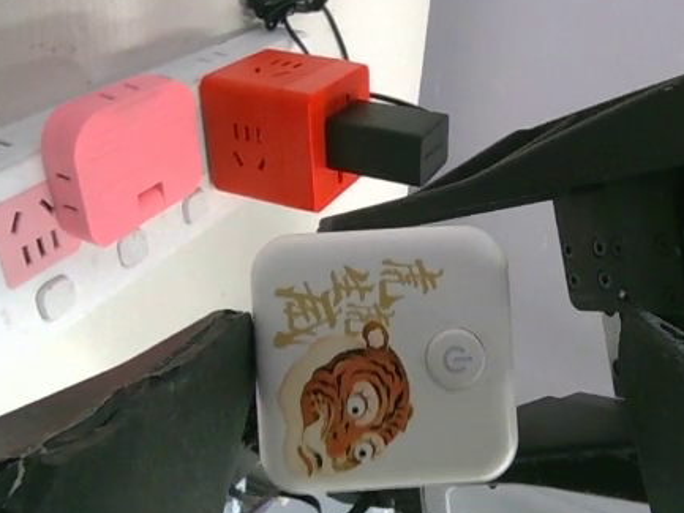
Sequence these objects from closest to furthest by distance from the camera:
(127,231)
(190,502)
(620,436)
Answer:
(190,502) < (620,436) < (127,231)

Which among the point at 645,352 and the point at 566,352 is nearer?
the point at 645,352

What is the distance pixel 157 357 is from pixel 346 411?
0.135 ft

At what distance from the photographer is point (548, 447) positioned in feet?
0.60

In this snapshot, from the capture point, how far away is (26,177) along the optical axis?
0.26m

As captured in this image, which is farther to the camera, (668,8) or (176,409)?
(668,8)

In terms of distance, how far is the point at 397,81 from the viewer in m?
0.66

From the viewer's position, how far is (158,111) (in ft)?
0.94

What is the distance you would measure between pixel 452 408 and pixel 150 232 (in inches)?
8.75

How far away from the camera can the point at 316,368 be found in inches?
5.52

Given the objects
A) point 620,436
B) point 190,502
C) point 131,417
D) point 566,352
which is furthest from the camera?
point 566,352

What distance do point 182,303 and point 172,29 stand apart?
0.524 feet

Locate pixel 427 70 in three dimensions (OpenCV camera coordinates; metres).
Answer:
(0.089, -0.191, 0.695)

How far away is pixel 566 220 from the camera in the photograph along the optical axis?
0.21m

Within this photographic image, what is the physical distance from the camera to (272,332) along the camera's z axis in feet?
0.46

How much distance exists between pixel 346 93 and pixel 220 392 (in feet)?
0.73

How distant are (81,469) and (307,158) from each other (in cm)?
24.5

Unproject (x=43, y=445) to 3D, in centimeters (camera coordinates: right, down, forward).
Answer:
(-3.2, 2.0, 8.0)

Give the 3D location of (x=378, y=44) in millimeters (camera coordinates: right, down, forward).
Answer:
(33, -186, 602)

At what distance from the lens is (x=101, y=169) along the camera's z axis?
270 mm

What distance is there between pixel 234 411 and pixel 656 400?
0.258 feet

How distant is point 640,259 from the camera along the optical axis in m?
0.19
